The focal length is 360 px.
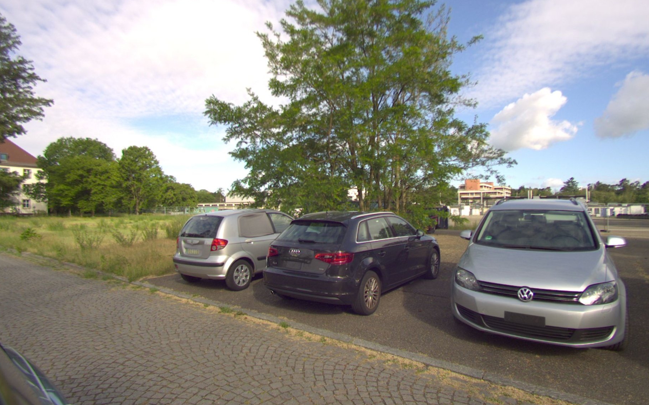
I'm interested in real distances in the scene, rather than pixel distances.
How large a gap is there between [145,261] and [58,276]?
2.00 m

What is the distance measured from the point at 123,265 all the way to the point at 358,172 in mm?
8058

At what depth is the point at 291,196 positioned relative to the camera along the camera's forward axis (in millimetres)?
10633

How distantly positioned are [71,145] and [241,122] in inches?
3386

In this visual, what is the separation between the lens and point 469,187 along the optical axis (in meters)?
14.5

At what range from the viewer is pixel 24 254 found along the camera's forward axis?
12549 millimetres

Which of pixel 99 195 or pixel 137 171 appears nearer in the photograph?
pixel 137 171

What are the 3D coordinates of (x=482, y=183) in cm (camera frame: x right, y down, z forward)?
(619, -72, 1412)

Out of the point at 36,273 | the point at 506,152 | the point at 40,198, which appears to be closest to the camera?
the point at 36,273

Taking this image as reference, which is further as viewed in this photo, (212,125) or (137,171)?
(137,171)

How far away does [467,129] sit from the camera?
17165 mm

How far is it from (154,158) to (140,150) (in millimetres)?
2788

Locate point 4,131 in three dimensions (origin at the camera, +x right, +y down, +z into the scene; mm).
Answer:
(-45066, -9720, 48969)

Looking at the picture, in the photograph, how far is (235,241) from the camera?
6.52 meters

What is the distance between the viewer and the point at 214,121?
1112cm

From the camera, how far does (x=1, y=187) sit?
48580 mm

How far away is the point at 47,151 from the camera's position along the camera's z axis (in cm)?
7550

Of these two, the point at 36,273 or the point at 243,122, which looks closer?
the point at 36,273

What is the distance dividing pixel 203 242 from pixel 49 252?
30.0 ft

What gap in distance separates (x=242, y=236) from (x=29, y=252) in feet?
37.0

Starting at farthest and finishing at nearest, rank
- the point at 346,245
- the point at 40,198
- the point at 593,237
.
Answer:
the point at 40,198, the point at 593,237, the point at 346,245

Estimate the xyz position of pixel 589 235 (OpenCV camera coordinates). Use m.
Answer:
(3.80, 0.46, 5.21)

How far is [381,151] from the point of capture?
1264cm
